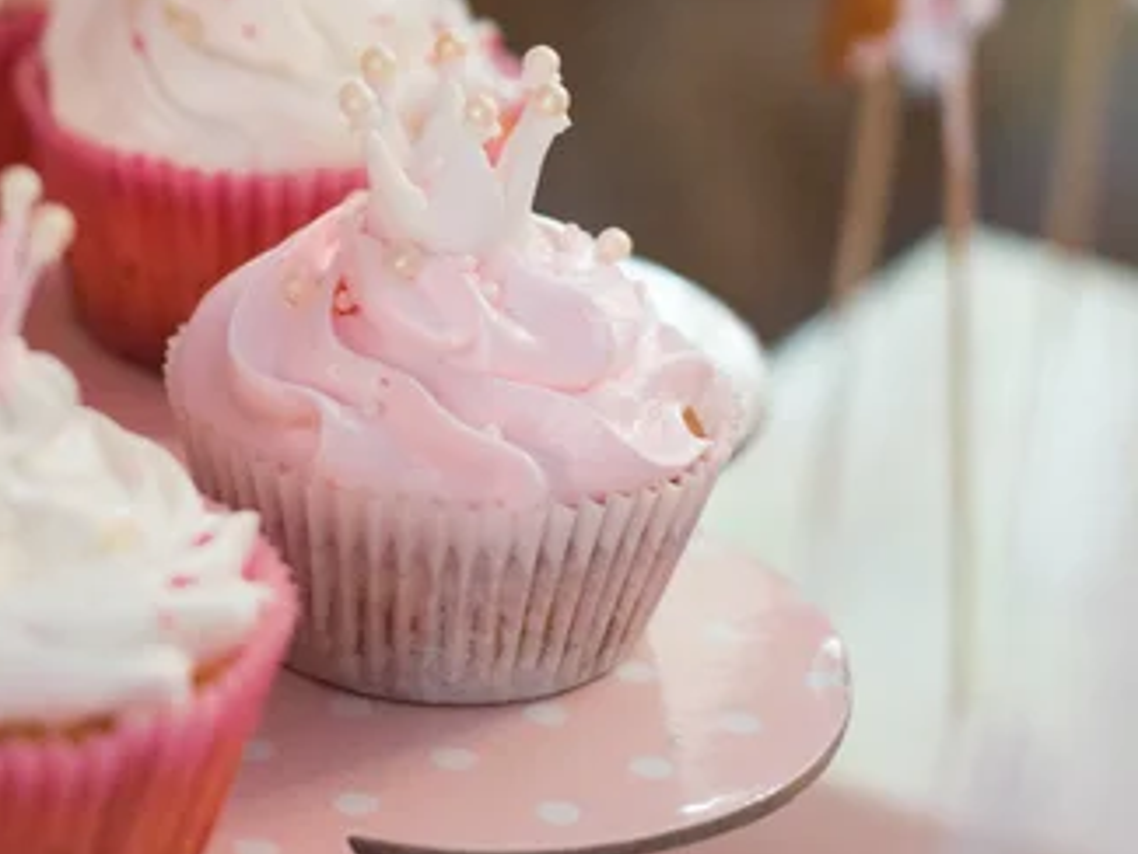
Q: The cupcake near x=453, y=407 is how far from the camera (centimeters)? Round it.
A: Close to 50 centimeters.
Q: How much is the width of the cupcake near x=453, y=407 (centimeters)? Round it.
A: Something like 7 centimeters.
